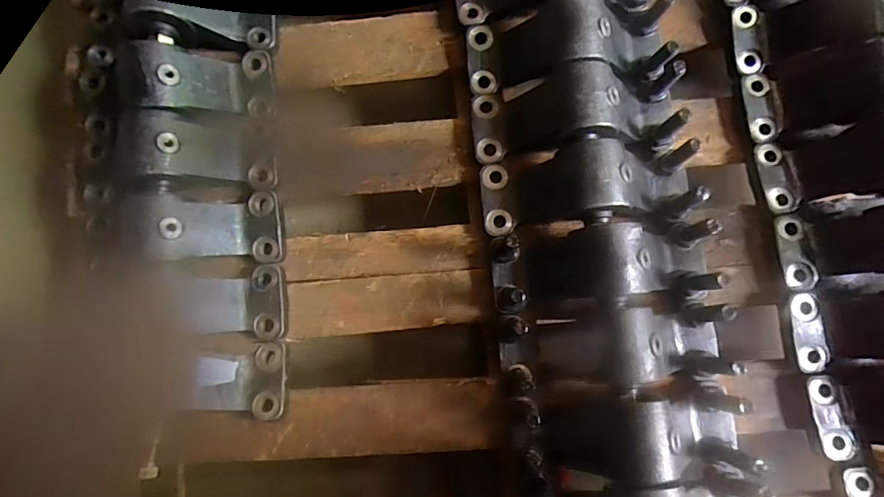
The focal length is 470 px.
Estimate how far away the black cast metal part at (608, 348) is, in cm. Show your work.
Edge pixels: (500, 357), (720, 341)
Real size ≈ 21.7 cm
Size in pixels = √((720 − 500)² + (357 − 341)²) = 221 px
Distance = focal length × real size ÷ size in pixels = 470 × 21.7 ÷ 221 = 46.1 cm
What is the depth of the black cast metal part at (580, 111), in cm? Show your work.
Edge pixels: (471, 119), (688, 112)
Real size ≈ 23.5 cm
Size in pixels = √((688 − 471)² + (119 − 112)²) = 217 px
Distance = focal length × real size ÷ size in pixels = 470 × 23.5 ÷ 217 = 50.9 cm
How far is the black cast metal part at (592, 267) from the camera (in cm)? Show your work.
Edge pixels: (493, 275), (704, 257)
Real size ≈ 21.9 cm
Size in pixels = √((704 − 493)² + (275 − 257)²) = 212 px
Distance = focal length × real size ÷ size in pixels = 470 × 21.9 ÷ 212 = 48.6 cm
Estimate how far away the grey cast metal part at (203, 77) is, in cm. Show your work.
Edge pixels: (115, 71), (272, 82)
Real size ≈ 17.3 cm
Size in pixels = √((272 − 115)² + (82 − 71)²) = 157 px
Distance = focal length × real size ÷ size in pixels = 470 × 17.3 ÷ 157 = 51.8 cm
